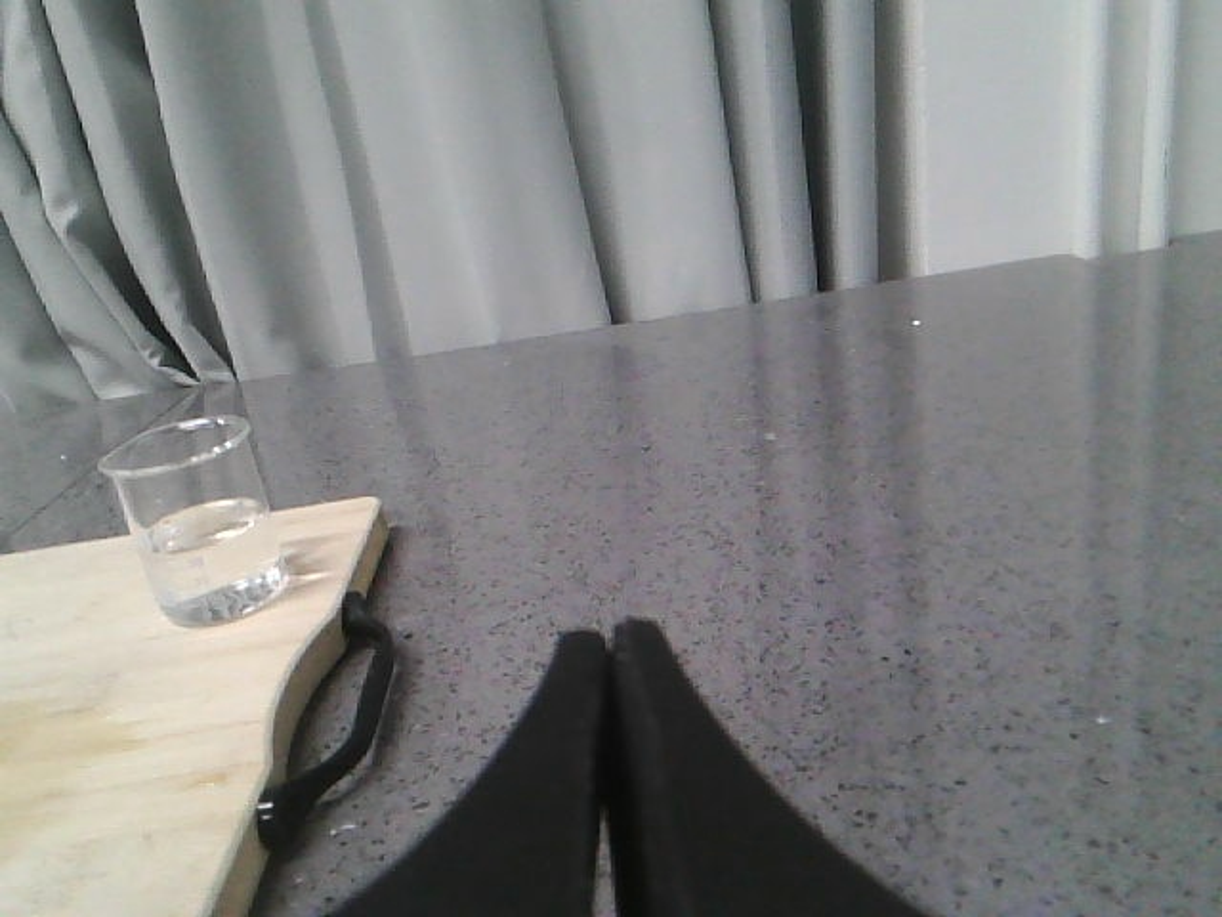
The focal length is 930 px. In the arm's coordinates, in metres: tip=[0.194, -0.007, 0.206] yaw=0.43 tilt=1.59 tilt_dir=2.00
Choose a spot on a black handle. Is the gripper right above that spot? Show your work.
Black handle: at (281, 810)
Going straight down, the gripper lands: below the picture
Offset right in the picture ≈ -0.097 m
Offset up in the picture ≈ 0.095 m
Picture right, in the arm's axes = (cos(yaw), sin(yaw)) = (cos(0.43), sin(0.43)) = (0.909, 0.417)
Picture up, in the arm's axes = (-sin(yaw), cos(yaw)) = (-0.417, 0.909)
Move = offset right · picture right + offset up · picture up = -0.097 · (0.909, 0.417) + 0.095 · (-0.417, 0.909) = (-0.128, 0.046) m
Goal = tip + move = (0.194, -0.007) + (-0.128, 0.046) = (0.066, 0.039) m
Distance to move = √((-0.128)² + 0.046²) = 0.136 m
Lined up (within 0.02 m)? 0.136 ≥ 0.02, so no
